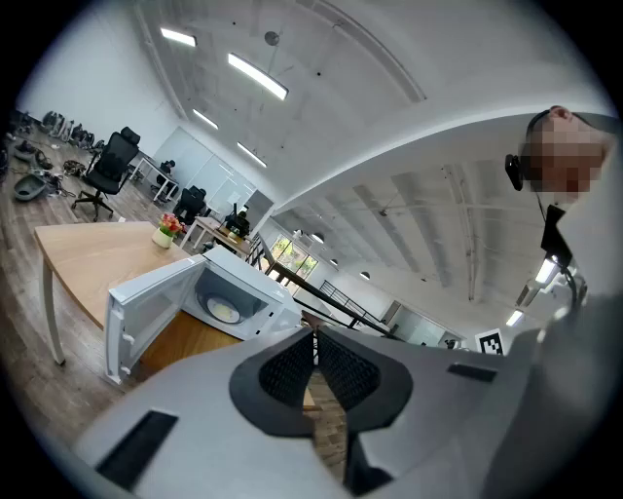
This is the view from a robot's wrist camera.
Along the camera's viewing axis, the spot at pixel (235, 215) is 214 centimeters out.
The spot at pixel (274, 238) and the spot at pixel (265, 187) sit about 213 centimeters from each other.
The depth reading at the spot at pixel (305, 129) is 282 centimeters.
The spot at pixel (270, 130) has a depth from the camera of 340 centimeters.
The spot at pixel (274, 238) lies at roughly 620 centimeters from the camera.
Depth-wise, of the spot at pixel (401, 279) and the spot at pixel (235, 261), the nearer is the spot at pixel (235, 261).
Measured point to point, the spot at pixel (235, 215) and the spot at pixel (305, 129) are 260 centimeters apart.
